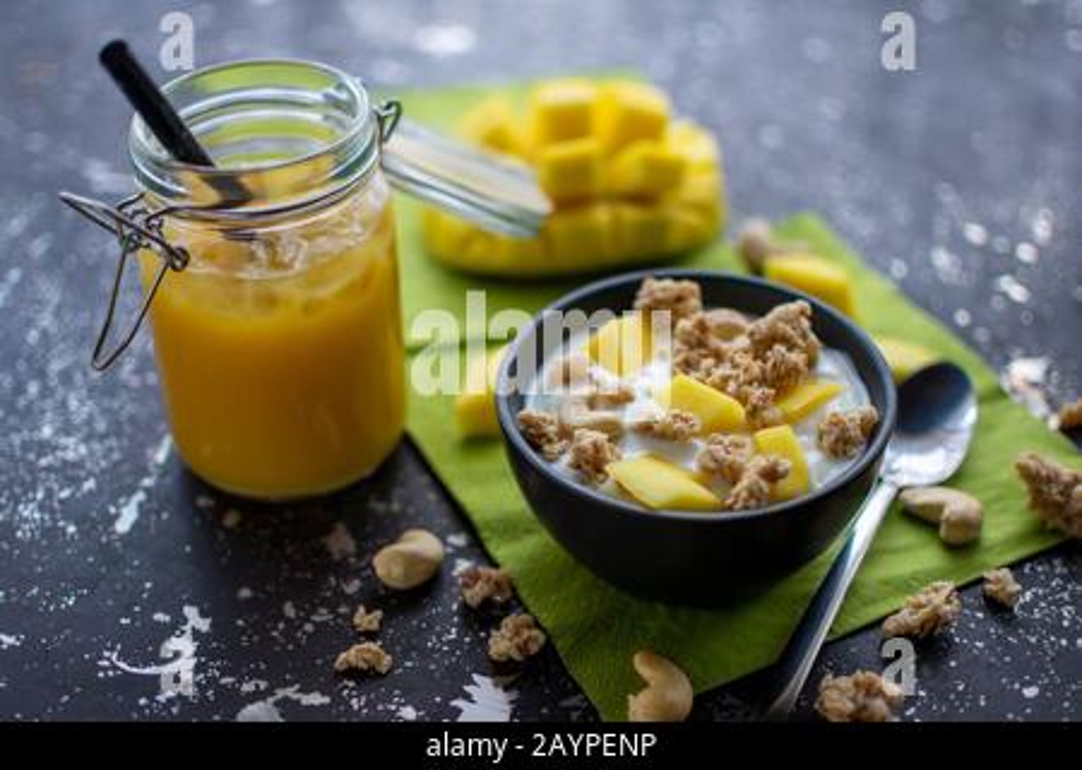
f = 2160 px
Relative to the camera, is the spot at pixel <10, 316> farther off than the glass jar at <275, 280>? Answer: yes
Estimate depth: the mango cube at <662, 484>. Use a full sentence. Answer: The range from the camera to the mango cube at <662, 484> is 60.8 centimeters.
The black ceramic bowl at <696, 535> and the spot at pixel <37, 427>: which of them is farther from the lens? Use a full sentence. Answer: Given the black ceramic bowl at <696, 535> and the spot at pixel <37, 427>, the farther one from the lens is the spot at pixel <37, 427>.
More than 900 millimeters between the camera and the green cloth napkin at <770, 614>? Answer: no
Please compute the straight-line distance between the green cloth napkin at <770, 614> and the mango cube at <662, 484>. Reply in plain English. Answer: Straight-line distance, the green cloth napkin at <770, 614> to the mango cube at <662, 484>: 6.4 centimeters.
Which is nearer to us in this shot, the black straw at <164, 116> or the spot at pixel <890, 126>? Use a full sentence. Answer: Of the black straw at <164, 116> and the spot at pixel <890, 126>, the camera is closer to the black straw at <164, 116>.
